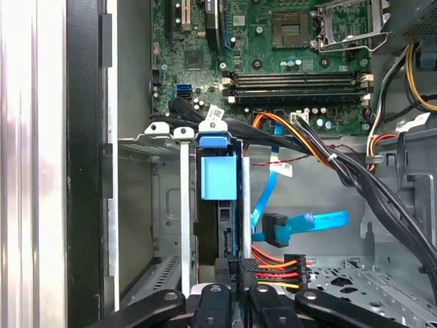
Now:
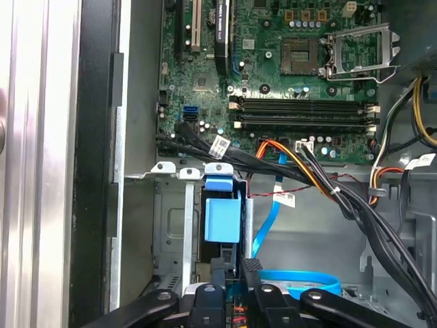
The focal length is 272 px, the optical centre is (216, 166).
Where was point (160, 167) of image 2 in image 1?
[154, 128]
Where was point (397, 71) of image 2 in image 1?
[389, 37]
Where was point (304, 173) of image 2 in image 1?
[300, 141]
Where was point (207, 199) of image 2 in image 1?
[202, 158]
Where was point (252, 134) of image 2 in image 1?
[246, 109]
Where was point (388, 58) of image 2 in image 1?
[379, 25]
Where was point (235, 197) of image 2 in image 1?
[231, 155]
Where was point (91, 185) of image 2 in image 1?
[84, 146]
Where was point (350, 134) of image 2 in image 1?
[345, 105]
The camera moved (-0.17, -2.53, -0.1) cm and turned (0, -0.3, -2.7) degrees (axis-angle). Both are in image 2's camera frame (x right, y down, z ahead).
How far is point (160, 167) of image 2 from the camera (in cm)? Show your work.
Match in image 1: (154, 128)
Lens distortion: small
Without the rotation = (154, 128) rotated by (0, 0.3, 2.7) degrees = (157, 125)
Parallax in y = 125 - 167 = -42 px
Pixels from centre = 125 - 166 = -41 px
Depth = (focal length × move down - pixels from centre × move ahead) / parallax = (272 × (-2.53) - (-41) × (-0.1)) / (-42) = (-688.16 - 4.1) / (-42) = -692.26 / (-42) = 16.5 cm
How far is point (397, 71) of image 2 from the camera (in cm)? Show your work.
Match in image 1: (389, 37)
Lens distortion: small
Without the rotation = (389, 37) rotated by (0, 0.3, 2.7) degrees = (397, 45)
Parallax in y = 45 - 71 = -26 px
Pixels from centre = 45 - 166 = -121 px
Depth = (focal length × move down - pixels from centre × move ahead) / parallax = (272 × (-2.53) - (-121) × (-0.1)) / (-26) = (-688.16 - 12.1) / (-26) = -700.26 / (-26) = 26.9 cm
